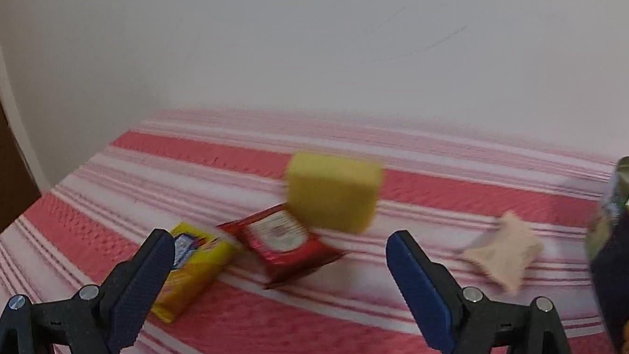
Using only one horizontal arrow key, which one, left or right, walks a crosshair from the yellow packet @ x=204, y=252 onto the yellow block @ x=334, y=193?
right

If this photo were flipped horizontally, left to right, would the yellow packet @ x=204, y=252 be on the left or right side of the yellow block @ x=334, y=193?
right

